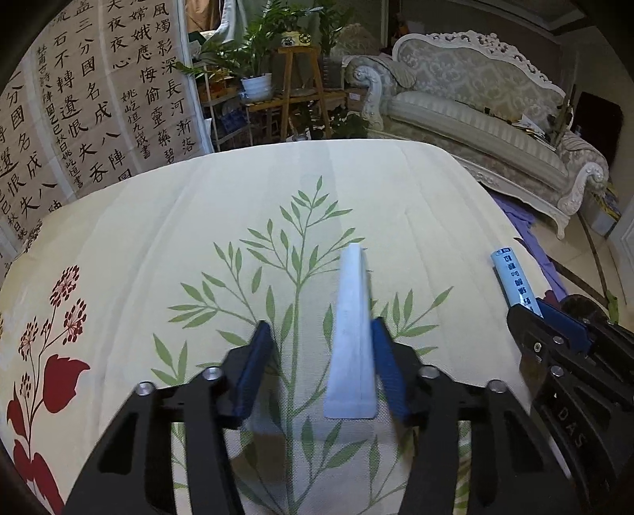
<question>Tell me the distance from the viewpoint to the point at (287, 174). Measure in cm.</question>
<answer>22.5 cm</answer>
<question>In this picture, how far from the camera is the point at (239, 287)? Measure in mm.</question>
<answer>144 mm</answer>
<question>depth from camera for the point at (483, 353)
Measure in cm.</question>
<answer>10.9 cm</answer>
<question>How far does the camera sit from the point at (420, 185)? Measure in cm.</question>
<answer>21.0 cm</answer>
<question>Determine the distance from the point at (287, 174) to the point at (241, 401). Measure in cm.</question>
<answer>20.8 cm</answer>
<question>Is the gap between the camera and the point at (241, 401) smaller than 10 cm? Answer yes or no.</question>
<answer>yes</answer>
